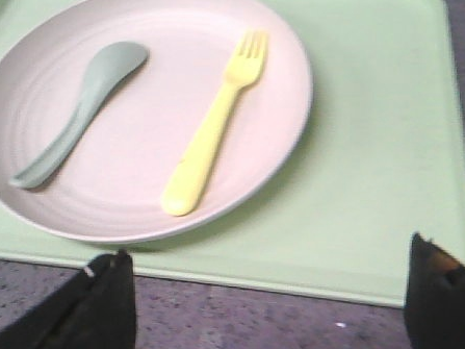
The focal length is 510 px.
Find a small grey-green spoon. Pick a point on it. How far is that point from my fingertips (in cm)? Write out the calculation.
Where the fingertips would meet: pixel (269, 287), depth ≈ 11.7 cm
Small grey-green spoon: pixel (118, 59), depth ≈ 38.0 cm
Forward = object depth - fingertip depth = 38.0 - 11.7 = 26.3 cm
Right of the fingertips ≈ -10.5 cm
Down from the fingertips ≈ -9.6 cm
Total distance = √(forward² + right² + down²) = √(26.3² + (-10.5)² + (-9.6)²) = 29.9 cm
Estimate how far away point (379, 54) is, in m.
0.383
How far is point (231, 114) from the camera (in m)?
0.361
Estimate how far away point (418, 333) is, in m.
0.108
